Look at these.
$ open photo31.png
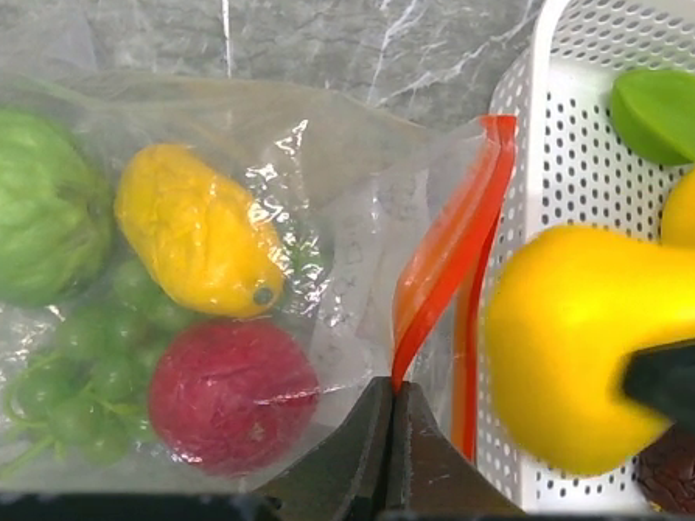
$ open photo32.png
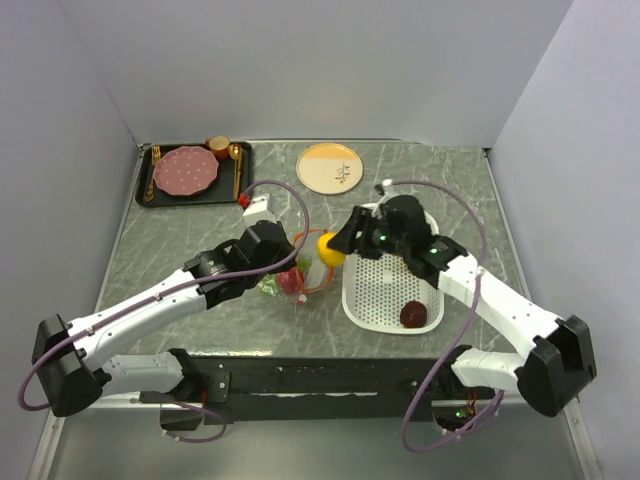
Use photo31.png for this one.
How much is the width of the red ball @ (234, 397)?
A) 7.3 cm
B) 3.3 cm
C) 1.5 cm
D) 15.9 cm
A

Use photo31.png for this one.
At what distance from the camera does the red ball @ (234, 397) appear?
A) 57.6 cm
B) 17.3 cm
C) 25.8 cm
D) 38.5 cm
C

